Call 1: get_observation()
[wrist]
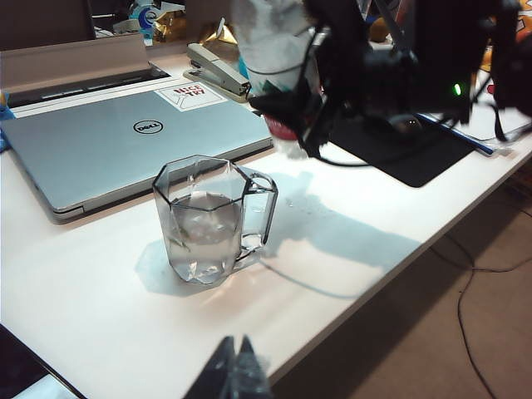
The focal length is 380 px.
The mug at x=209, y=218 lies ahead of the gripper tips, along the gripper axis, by 7.5 in.
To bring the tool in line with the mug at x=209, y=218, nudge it left.
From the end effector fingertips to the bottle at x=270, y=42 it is 11.2 in.
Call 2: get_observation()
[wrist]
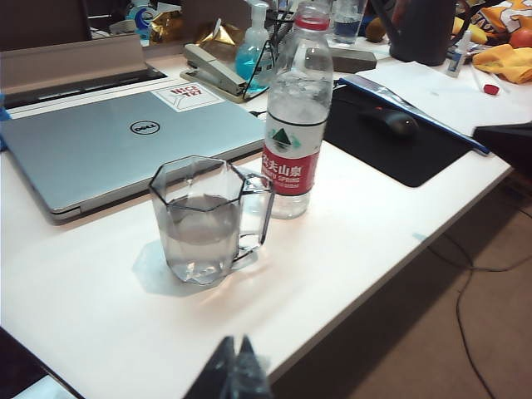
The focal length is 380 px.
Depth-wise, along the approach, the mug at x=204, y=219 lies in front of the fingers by 7.5 in.
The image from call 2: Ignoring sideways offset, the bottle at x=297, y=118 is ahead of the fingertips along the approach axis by 11.7 in.
